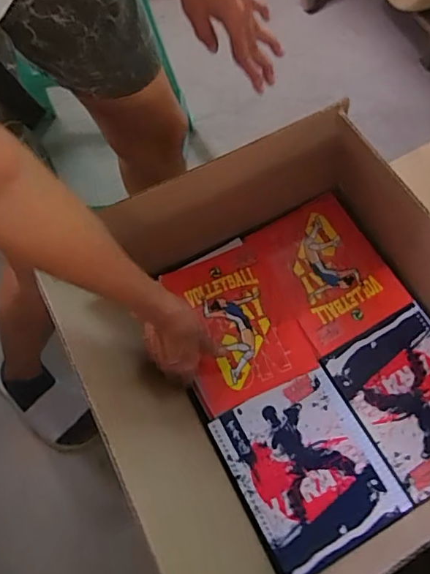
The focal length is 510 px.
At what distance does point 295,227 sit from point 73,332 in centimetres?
34.6

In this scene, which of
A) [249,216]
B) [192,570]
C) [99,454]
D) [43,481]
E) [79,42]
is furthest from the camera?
[43,481]

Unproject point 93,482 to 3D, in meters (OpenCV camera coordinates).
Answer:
(-0.255, 0.416, 1.122)

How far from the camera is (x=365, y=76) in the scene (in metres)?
1.390

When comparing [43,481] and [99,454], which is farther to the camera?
[43,481]

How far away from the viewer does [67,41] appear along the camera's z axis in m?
0.542

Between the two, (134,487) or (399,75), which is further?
(399,75)

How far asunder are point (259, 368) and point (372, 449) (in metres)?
0.166

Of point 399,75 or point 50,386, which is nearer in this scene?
point 50,386

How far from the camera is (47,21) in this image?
527 mm

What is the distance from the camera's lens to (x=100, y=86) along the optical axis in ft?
1.984

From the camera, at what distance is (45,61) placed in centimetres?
56.6

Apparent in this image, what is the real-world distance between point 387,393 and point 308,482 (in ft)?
0.473

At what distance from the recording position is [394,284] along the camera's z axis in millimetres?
672

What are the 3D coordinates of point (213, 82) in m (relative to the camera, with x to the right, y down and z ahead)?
(-0.002, -0.529, 1.289)

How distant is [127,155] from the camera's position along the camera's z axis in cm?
71.0

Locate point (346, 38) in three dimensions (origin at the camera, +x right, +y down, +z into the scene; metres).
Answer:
(0.386, -0.732, 1.430)

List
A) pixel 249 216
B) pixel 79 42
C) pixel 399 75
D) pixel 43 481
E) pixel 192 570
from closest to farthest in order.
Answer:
pixel 192 570 → pixel 79 42 → pixel 249 216 → pixel 43 481 → pixel 399 75

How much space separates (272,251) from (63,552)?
769 millimetres

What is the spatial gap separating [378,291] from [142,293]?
0.350 meters

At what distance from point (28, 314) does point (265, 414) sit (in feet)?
1.322

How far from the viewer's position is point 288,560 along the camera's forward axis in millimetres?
569

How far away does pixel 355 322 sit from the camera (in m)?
0.661
